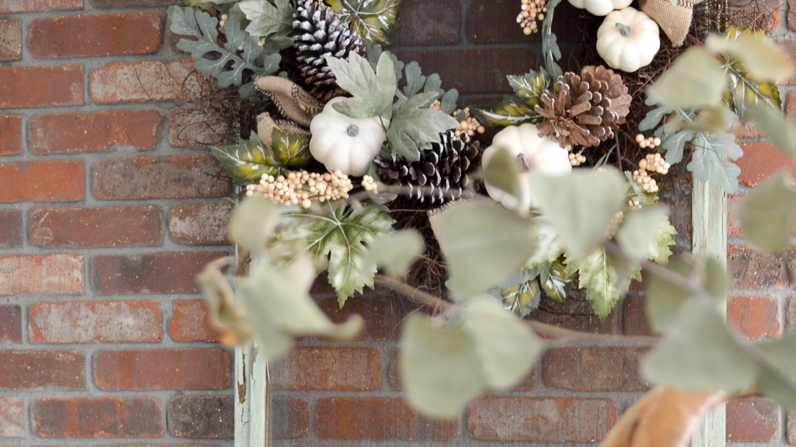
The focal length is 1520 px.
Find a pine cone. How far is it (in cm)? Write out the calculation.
Location: (318, 47)
Edge pixels: (316, 98), (320, 2)
Size in the image = sqrt((320 - 316)^2 + (98 - 2)^2) = 96 px
True size ≈ 11.3 cm
Depth = focal length * true size / size in the image = 1520 * 11.3 / 96 = 178.9 cm
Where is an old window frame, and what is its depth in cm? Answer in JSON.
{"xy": [706, 198], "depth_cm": 180.8}
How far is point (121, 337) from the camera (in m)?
1.997
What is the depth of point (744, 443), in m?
1.887
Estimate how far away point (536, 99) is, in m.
1.767
